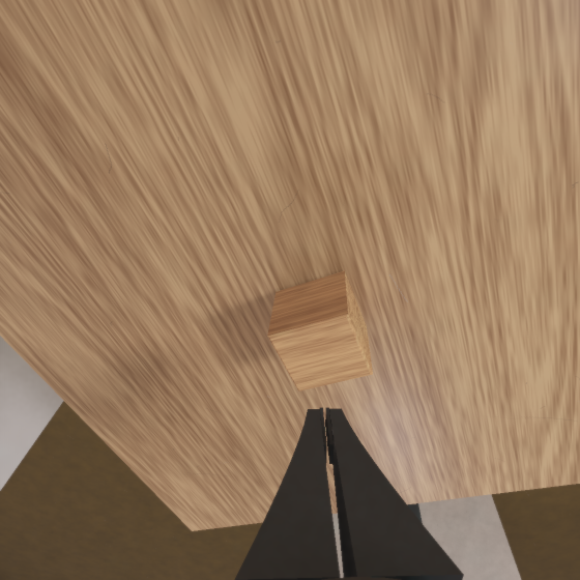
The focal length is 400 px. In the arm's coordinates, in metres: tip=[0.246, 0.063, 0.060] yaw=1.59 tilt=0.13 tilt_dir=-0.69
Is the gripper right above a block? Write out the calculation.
Block: pixel (320, 332)
Going straight down, the gripper lands at: (324, 352)
Offset right in the image ≈ -0.002 m
Offset up in the image ≈ 0.011 m
Image right, in the arm's axes = (cos(yaw), sin(yaw)) = (cos(1.59), sin(1.59)) = (-0.019, 1.000)
Image up, in the arm's axes = (-sin(yaw), cos(yaw)) = (-1.000, -0.019)
Move = offset right × image right + offset up × image up = -0.002 × (-0.019, 1.000) + 0.011 × (-1.000, -0.019) = (-0.011, -0.002) m
New position = tip + move = (0.246, 0.063) + (-0.011, -0.002) = (0.235, 0.061) m
Distance to move = √((-0.011)² + (-0.002)²) = 0.011 m
Lined up (within 0.02 m)? 0.011 < 0.02, so yes
